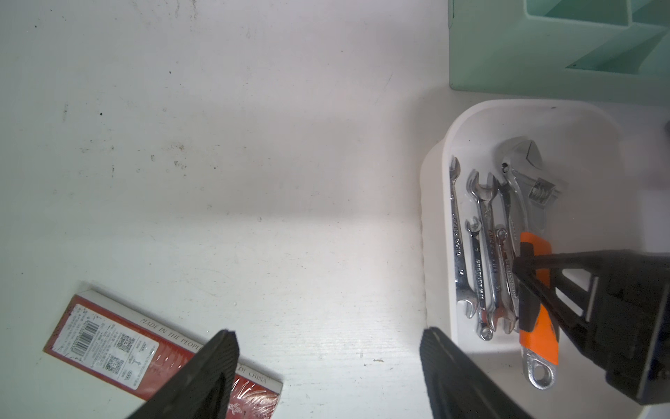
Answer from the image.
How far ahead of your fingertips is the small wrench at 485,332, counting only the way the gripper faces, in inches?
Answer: Roughly 3.7 in ahead of the tips.
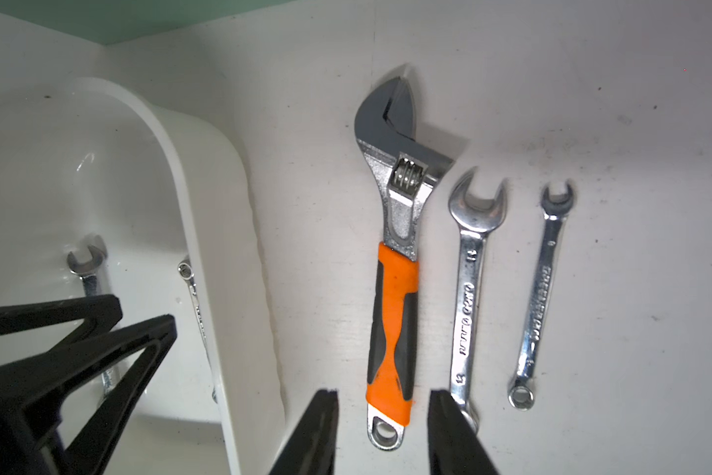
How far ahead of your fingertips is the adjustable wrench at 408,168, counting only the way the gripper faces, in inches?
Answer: Roughly 4.0 in ahead of the tips.
